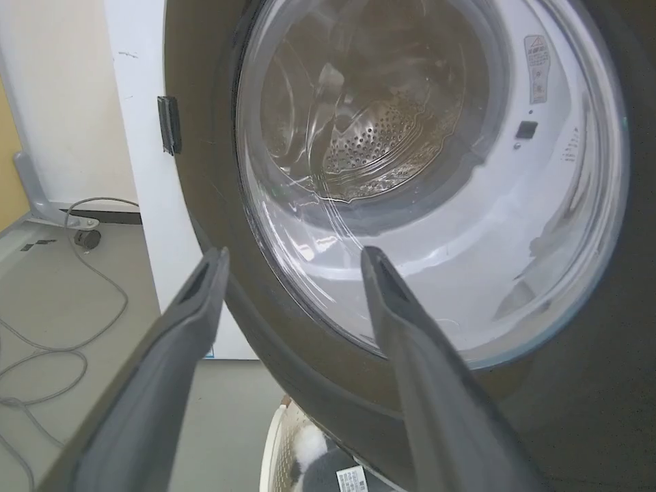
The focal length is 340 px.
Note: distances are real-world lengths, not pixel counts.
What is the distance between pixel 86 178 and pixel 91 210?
107 millimetres

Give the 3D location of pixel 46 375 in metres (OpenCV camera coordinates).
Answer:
(-0.531, 0.246, 0.576)

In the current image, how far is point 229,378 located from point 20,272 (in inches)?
26.16

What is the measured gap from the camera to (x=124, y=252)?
2.943 feet

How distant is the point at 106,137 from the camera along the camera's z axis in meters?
0.857

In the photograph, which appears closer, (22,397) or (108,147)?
(22,397)

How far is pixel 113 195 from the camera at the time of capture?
0.956 meters

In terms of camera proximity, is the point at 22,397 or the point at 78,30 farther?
the point at 78,30

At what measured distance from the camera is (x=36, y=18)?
0.679 meters

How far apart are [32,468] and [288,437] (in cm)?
40.2

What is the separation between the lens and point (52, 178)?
900 millimetres

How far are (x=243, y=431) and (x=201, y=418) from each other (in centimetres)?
7.8

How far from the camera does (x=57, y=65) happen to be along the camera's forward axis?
743 mm

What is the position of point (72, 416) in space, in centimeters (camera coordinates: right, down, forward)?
(-43.5, 29.2, 52.4)

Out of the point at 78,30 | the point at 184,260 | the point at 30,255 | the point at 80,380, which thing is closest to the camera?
the point at 184,260

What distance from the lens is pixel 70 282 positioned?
2.563 feet

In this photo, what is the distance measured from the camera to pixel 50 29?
2.284 feet

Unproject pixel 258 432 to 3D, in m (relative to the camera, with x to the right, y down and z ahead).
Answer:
(-0.115, 0.308, 0.545)

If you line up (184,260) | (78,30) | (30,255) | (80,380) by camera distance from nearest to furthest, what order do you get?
(184,260) < (80,380) < (78,30) < (30,255)

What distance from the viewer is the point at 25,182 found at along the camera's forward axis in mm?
827

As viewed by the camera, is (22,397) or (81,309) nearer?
(22,397)

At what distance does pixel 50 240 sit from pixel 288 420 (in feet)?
3.047

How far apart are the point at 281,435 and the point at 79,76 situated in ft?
3.098
